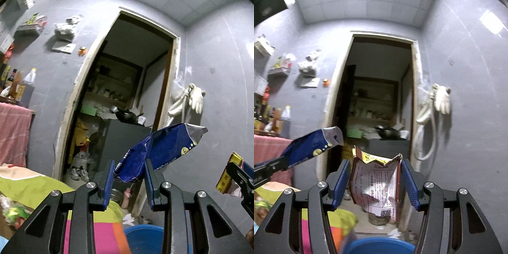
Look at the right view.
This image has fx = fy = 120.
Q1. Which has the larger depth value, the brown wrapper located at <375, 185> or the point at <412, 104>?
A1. the point at <412, 104>

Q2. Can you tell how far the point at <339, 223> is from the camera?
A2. roughly 26.7 centimeters

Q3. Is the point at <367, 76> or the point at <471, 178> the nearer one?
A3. the point at <471, 178>

